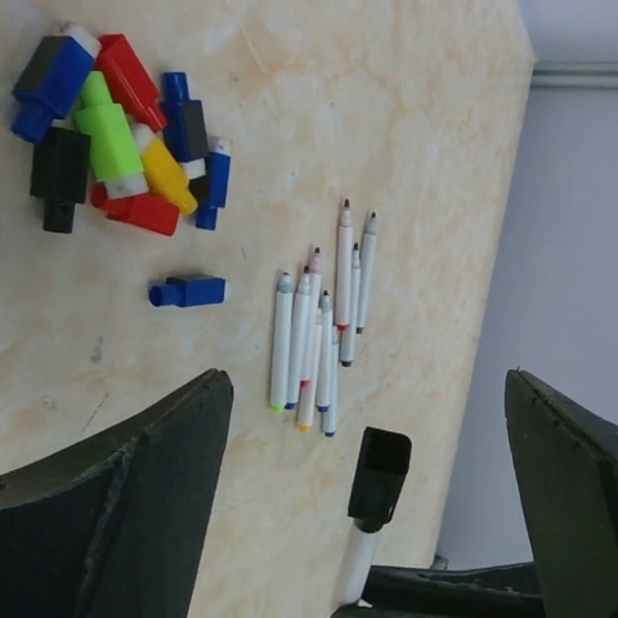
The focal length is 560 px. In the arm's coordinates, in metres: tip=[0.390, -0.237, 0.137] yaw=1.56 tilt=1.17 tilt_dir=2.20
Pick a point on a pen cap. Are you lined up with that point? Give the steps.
Pen cap: at (385, 444)
Going straight down, the gripper lands at: (73, 316)
Error right in the picture ≈ -0.007 m (as if seen from straight overhead; perspective puts the point's pixel right of the landing spot)
Error up in the picture ≈ -0.012 m
Picture right, in the arm's axes = (cos(yaw), sin(yaw)) = (cos(1.56), sin(1.56)) = (0.011, 1.000)
Picture up, in the arm's axes = (-sin(yaw), cos(yaw)) = (-1.000, 0.011)
Move = error right × picture right + error up × picture up = -0.007 × (0.011, 1.000) + (-0.012) × (-1.000, 0.011) = (0.012, -0.007) m
Goal = tip + move = (0.390, -0.237) + (0.012, -0.007) = (0.402, -0.244) m
Distance to move = √(0.012² + (-0.007)²) = 0.014 m
Lined up (within 0.02 m)? 0.014 < 0.02, so yes
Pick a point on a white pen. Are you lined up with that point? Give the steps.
White pen: at (282, 301)
Going straight down, the gripper lands at: (73, 316)
Error right in the picture ≈ 0.126 m
Error up in the picture ≈ -0.025 m (as if seen from straight overhead; perspective puts the point's pixel above the landing spot)
Picture right, in the arm's axes = (cos(yaw), sin(yaw)) = (cos(1.56), sin(1.56)) = (0.011, 1.000)
Picture up, in the arm's axes = (-sin(yaw), cos(yaw)) = (-1.000, 0.011)
Move = error right × picture right + error up × picture up = 0.126 × (0.011, 1.000) + (-0.025) × (-1.000, 0.011) = (0.026, 0.126) m
Goal = tip + move = (0.390, -0.237) + (0.026, 0.126) = (0.416, -0.111) m
Distance to move = √(0.026² + 0.126²) = 0.129 m
Lined up (within 0.02 m)? 0.129 ≥ 0.02, so no
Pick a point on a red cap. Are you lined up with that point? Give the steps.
Red cap: at (134, 90)
Going straight down, the gripper lands at: (73, 316)
Error right in the picture ≈ 0.024 m
Error up in the picture ≈ 0.079 m
Picture right, in the arm's axes = (cos(yaw), sin(yaw)) = (cos(1.56), sin(1.56)) = (0.011, 1.000)
Picture up, in the arm's axes = (-sin(yaw), cos(yaw)) = (-1.000, 0.011)
Move = error right × picture right + error up × picture up = 0.024 × (0.011, 1.000) + 0.079 × (-1.000, 0.011) = (-0.079, 0.025) m
Goal = tip + move = (0.390, -0.237) + (-0.079, 0.025) = (0.311, -0.212) m
Distance to move = √((-0.079)² + 0.025²) = 0.083 m
Lined up (within 0.02 m)? 0.083 ≥ 0.02, so no
